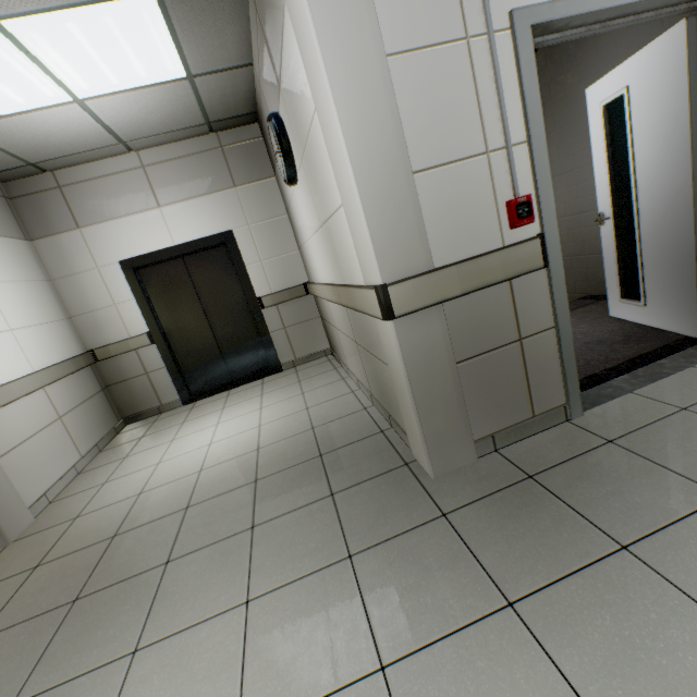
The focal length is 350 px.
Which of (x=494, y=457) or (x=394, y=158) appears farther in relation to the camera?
(x=494, y=457)

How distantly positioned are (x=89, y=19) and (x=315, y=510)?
3518 mm

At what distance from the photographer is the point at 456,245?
1803 mm

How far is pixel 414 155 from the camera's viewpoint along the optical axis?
1671 mm

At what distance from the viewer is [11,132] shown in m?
3.25

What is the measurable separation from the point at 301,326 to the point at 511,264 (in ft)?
12.2

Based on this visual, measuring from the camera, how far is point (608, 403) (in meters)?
2.20

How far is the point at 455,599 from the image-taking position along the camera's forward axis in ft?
4.36

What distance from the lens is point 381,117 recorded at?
158 cm

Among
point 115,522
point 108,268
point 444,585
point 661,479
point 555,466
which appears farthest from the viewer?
point 108,268

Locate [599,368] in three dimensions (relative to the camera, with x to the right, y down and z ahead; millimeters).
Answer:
(1896, 152, 2633)

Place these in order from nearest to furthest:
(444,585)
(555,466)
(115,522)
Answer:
(444,585) → (555,466) → (115,522)

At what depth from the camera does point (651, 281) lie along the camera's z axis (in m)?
2.90

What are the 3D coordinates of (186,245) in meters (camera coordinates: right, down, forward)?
(-2.16, -1.37, 4.64)

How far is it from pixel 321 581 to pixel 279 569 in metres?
0.26

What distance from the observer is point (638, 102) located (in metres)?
2.57

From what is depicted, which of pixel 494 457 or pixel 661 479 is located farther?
pixel 494 457

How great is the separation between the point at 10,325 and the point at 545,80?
6.37 m

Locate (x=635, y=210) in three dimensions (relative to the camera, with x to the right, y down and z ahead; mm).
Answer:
(2345, -1126, 2848)

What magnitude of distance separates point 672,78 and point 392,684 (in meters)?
3.65

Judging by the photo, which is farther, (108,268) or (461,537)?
(108,268)

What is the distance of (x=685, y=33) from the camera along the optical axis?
83.7 inches

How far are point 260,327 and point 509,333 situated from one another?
3.78 meters
